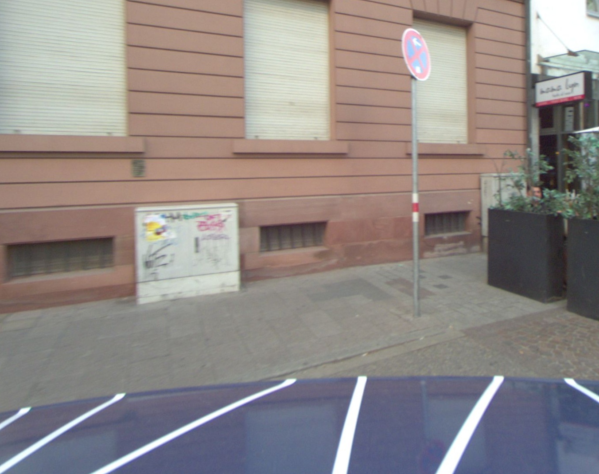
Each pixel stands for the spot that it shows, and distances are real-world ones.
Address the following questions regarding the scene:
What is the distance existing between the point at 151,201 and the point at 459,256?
481 cm

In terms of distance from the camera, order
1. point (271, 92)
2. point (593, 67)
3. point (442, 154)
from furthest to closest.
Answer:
point (593, 67), point (442, 154), point (271, 92)

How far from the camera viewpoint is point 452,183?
21.2ft

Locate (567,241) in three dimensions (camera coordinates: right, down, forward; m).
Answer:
(3.02, 0.07, 4.18)

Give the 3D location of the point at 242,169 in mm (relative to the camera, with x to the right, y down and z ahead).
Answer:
(-720, -914, 5478)

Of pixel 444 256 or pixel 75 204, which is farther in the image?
pixel 444 256

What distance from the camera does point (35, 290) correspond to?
516 cm

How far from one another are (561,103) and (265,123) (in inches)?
202

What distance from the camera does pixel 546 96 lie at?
21.4 feet

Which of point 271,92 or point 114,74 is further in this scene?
point 271,92

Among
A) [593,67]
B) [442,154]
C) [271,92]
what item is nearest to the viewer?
[271,92]

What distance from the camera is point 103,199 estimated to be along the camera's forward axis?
508cm

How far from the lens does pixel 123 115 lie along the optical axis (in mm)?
4954

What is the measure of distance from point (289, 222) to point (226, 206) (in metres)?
0.88

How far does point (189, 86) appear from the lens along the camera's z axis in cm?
512

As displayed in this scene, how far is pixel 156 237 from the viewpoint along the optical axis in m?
4.94

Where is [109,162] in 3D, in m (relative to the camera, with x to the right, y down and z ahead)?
(-2.13, -0.89, 4.96)

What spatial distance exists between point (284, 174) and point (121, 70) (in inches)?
90.4

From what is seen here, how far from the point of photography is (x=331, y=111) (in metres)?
5.76

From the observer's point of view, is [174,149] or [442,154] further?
[442,154]

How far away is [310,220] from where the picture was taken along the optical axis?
19.1 feet

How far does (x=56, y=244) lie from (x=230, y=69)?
282 centimetres

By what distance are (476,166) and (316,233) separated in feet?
10.4
